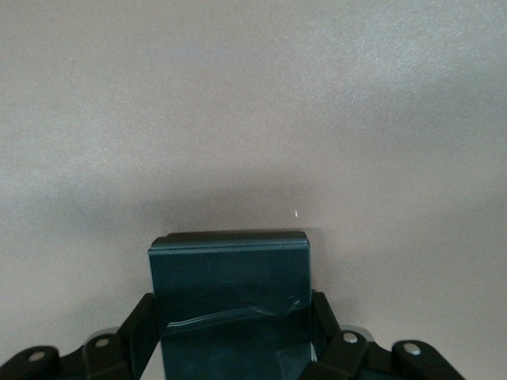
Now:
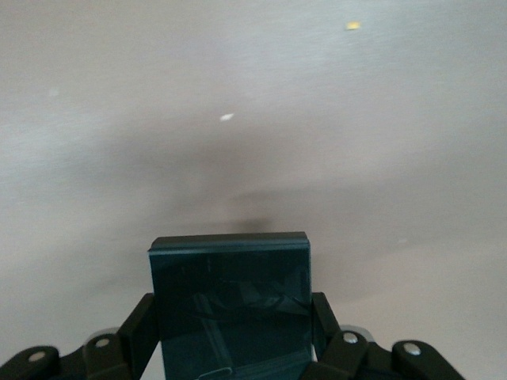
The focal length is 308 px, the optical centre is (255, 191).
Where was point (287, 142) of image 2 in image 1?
out of view
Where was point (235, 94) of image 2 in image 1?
out of view
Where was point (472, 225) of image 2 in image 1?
out of view
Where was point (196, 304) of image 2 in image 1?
moved
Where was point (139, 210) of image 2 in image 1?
out of view
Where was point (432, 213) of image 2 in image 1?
out of view
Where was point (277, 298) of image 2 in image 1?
moved
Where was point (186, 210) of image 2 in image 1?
out of view
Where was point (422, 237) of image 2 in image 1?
out of view
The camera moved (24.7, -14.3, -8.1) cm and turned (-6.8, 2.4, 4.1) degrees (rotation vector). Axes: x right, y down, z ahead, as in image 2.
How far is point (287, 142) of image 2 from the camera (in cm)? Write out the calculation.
Same point in image 1: out of view, so can't triangulate
Depth by eye: about 18.0 cm
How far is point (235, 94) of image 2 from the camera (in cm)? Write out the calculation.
Same point in image 1: out of view, so can't triangulate
Depth by eye: about 17.2 cm
